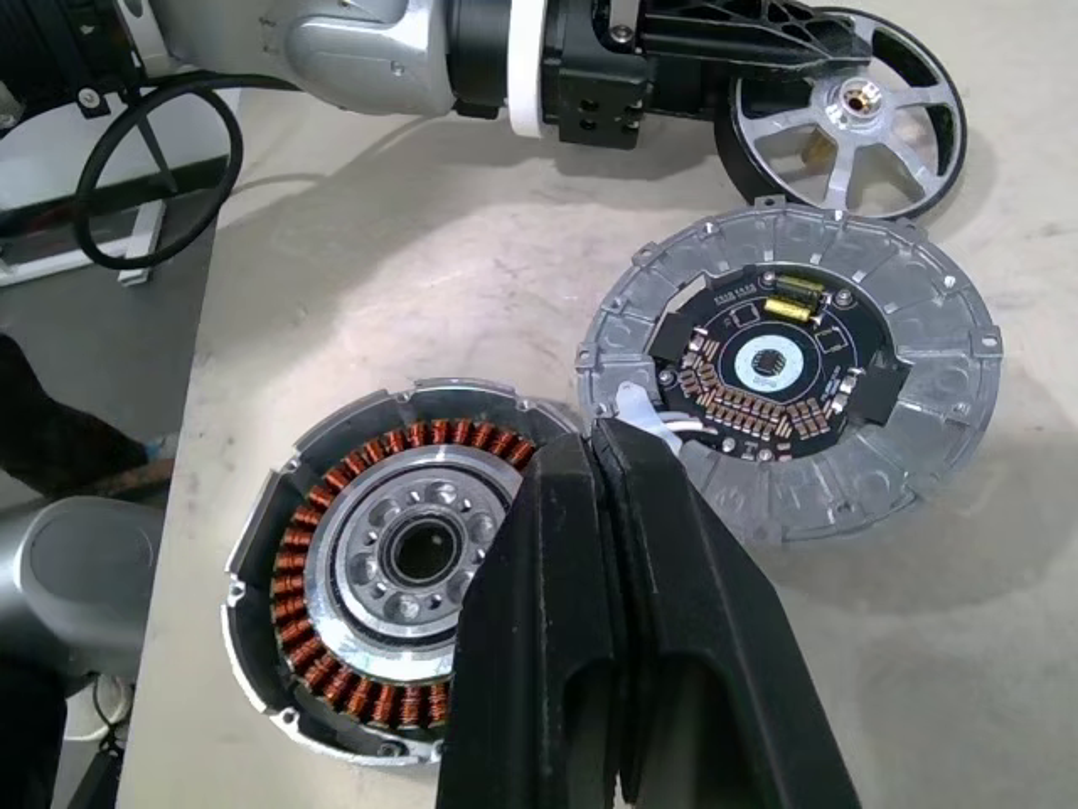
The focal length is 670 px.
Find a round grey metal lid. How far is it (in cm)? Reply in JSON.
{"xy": [881, 467], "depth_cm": 13.9}
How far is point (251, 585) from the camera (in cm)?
16.1
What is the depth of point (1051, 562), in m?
0.159
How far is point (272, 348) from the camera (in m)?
0.251
